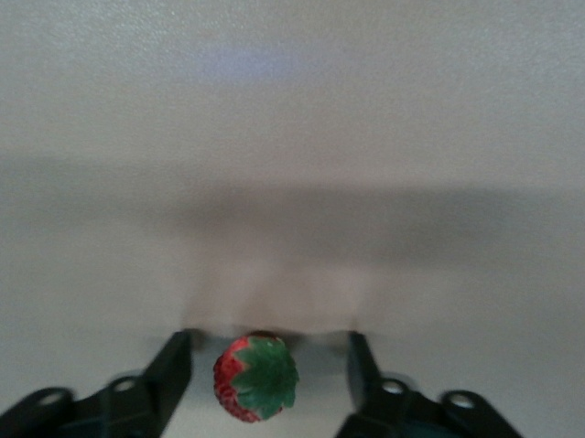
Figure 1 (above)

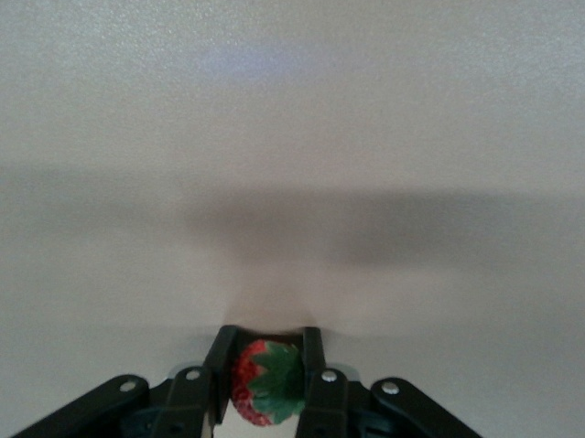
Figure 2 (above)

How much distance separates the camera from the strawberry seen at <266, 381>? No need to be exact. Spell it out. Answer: One hundred thirty-two millimetres
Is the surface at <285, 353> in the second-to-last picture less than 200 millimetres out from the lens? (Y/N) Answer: Y
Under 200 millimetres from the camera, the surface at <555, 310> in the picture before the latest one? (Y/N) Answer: Y
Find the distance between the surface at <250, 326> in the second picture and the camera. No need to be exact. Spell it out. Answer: One hundred forty-seven millimetres
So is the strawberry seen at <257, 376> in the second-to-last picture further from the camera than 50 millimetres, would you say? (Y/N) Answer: Y
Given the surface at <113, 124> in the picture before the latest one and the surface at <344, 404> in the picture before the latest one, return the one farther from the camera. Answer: The surface at <344, 404> in the picture before the latest one
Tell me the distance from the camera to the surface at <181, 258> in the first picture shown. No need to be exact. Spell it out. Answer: One hundred thirty-seven millimetres
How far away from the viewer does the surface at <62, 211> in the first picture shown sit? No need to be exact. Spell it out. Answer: One hundred thirty-three millimetres
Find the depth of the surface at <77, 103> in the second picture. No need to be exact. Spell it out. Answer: One hundred twenty-six millimetres
